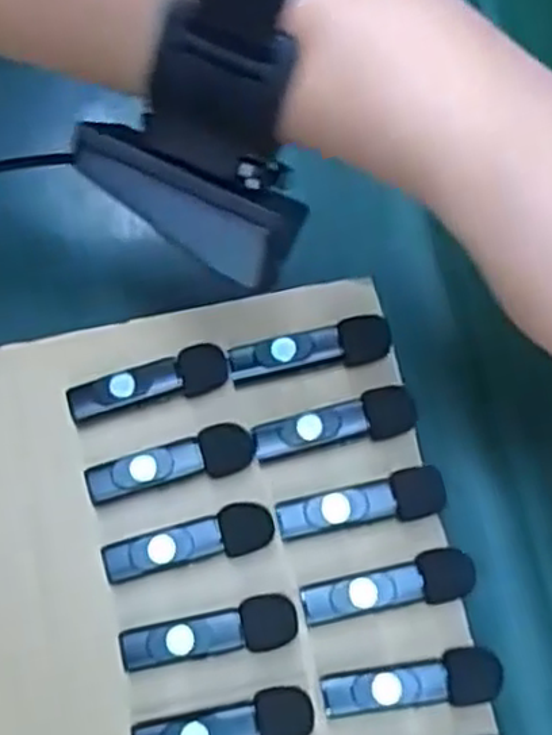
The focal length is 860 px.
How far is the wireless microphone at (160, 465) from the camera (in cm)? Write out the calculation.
Opposite edges: (87, 488), (255, 440)
Physical size across the line of sight ≈ 6.7 cm
Apparent size = √((255 - 87)² + (488 - 440)²) = 175 px
Depth = focal length × physical size / apparent size = 860 × 6.7 / 175 = 32.9 cm
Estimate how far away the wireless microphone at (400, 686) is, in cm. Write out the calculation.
Opposite edges: (321, 693), (502, 671)
Physical size across the line of sight ≈ 6.6 cm
Apparent size = √((502 - 321)² + (693 - 671)²) = 182 px
Depth = focal length × physical size / apparent size = 860 × 6.6 / 182 = 31.2 cm
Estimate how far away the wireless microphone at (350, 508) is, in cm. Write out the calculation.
Opposite edges: (277, 528), (444, 486)
Physical size across the line of sight ≈ 6.5 cm
Apparent size = √((444 - 277)² + (528 - 486)²) = 172 px
Depth = focal length × physical size / apparent size = 860 × 6.5 / 172 = 32.5 cm
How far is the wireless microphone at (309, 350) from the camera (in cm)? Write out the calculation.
Opposite edges: (229, 371), (390, 335)
Physical size across the line of sight ≈ 6.5 cm
Apparent size = √((390 - 229)² + (371 - 335)²) = 165 px
Depth = focal length × physical size / apparent size = 860 × 6.5 / 165 = 33.9 cm
